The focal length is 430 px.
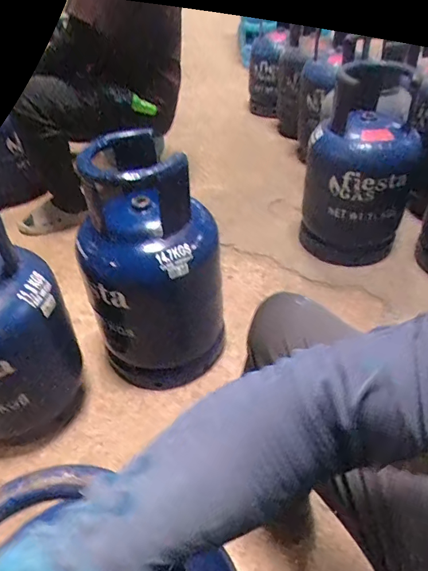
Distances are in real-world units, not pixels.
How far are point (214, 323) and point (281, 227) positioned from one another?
2.200 feet

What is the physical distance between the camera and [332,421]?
24.6 centimetres

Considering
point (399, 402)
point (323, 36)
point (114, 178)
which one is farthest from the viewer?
point (323, 36)

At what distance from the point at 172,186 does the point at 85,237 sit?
223 mm

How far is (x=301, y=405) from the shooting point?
0.25 m

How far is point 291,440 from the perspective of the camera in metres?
0.26

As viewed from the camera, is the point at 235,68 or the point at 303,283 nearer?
the point at 303,283

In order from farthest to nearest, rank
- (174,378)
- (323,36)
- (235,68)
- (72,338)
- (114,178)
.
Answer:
1. (235,68)
2. (323,36)
3. (174,378)
4. (72,338)
5. (114,178)

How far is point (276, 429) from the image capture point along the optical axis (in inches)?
10.11

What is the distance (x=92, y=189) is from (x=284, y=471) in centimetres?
66.0

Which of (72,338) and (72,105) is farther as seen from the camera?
(72,105)

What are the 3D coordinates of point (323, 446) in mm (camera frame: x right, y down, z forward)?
(64, 95, 252)

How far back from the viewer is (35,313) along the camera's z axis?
0.78m

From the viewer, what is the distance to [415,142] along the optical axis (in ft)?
4.36

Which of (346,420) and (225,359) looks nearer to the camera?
(346,420)

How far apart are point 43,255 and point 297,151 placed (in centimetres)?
119.7

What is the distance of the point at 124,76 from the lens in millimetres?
1351

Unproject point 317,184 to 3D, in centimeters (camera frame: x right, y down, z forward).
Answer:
(29.9, -29.2, 123.7)

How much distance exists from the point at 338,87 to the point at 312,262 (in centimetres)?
52.8

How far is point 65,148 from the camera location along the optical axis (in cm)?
131.3

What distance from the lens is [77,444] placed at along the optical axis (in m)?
0.96

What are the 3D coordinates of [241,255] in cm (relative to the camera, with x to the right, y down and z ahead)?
(9.3, -10.0, 142.6)

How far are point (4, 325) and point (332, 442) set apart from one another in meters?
0.66
